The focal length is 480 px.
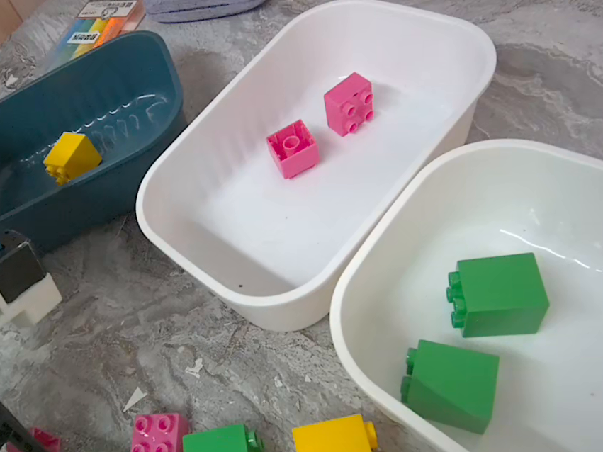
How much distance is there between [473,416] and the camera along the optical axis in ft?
0.829

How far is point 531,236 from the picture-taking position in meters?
0.328

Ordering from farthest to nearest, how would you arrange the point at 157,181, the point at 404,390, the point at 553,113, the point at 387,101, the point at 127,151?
the point at 127,151 → the point at 387,101 → the point at 553,113 → the point at 157,181 → the point at 404,390

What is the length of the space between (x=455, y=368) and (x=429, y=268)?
0.079 meters

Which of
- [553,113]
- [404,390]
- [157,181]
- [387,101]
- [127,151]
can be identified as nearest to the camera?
[404,390]

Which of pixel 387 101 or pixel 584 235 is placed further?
pixel 387 101

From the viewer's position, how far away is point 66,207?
0.368m

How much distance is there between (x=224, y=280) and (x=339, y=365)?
103 mm

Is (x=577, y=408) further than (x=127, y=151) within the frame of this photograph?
No

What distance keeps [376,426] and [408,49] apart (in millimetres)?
266

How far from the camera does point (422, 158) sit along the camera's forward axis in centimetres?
30.2

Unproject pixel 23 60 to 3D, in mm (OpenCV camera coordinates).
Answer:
(-382, -214, 610)

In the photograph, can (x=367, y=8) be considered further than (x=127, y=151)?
No

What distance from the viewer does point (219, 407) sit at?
0.993 ft

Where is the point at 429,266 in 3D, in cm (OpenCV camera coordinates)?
(7.9, 2.6, 33.0)

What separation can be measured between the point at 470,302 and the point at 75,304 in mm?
295

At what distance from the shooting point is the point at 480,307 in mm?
280

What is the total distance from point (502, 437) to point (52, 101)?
0.468 meters

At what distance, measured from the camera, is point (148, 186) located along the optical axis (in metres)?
0.334

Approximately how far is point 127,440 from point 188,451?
0.223ft

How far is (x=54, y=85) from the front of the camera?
1.481ft

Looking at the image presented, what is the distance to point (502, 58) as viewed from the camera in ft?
1.417

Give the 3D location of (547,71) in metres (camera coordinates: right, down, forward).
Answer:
(0.178, -0.107, 0.416)
